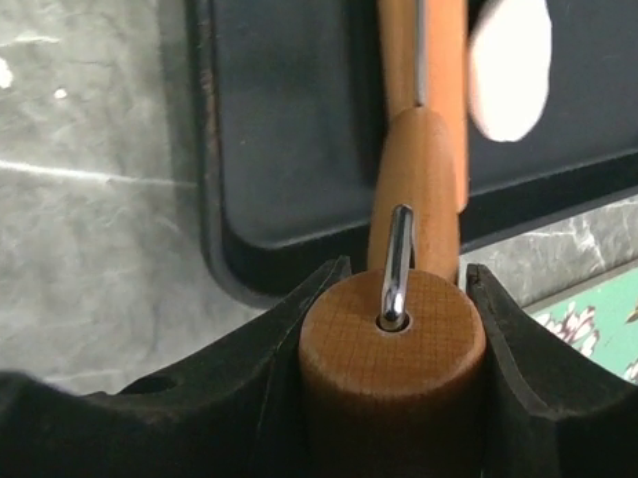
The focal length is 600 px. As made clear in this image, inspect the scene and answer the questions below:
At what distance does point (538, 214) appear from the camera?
30.0 centimetres

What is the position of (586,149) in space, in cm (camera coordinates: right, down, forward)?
(15.4, -5.1, 32.3)

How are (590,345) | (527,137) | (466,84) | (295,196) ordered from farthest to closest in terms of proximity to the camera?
(590,345), (527,137), (295,196), (466,84)

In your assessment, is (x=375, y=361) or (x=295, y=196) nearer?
(x=375, y=361)

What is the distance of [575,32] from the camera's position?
274 mm

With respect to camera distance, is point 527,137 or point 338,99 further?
point 527,137

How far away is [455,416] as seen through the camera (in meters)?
0.094

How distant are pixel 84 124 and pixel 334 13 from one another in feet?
0.292

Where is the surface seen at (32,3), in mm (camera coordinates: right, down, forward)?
(-74, -62, 169)

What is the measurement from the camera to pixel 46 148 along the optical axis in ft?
0.620

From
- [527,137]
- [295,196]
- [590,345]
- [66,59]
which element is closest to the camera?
[66,59]

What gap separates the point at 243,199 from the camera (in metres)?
0.229

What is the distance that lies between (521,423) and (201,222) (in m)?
0.156

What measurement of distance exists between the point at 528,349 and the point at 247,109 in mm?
151

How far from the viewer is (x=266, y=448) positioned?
0.273ft

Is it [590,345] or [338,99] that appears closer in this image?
[338,99]

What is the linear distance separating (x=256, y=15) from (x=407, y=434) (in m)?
0.151

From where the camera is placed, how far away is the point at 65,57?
0.179 meters

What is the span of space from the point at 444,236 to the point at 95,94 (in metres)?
0.114

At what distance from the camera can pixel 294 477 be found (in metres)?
0.100

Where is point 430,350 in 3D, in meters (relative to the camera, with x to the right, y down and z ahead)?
(0.018, 0.018, 0.096)

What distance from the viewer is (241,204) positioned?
230 millimetres

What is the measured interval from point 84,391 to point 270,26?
0.146m
